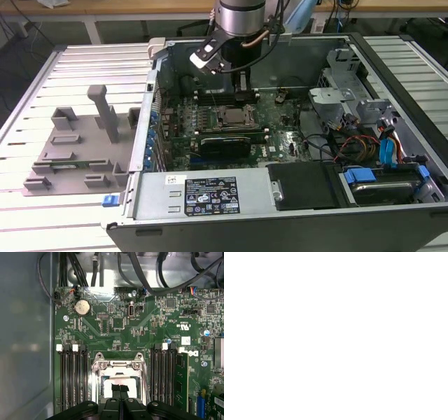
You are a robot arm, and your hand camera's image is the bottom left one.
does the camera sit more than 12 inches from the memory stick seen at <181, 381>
no
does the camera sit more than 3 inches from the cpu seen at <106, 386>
yes
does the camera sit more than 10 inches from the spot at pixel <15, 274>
no
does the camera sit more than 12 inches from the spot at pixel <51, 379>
no
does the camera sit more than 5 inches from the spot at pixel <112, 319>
yes
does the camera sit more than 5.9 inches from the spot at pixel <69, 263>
yes
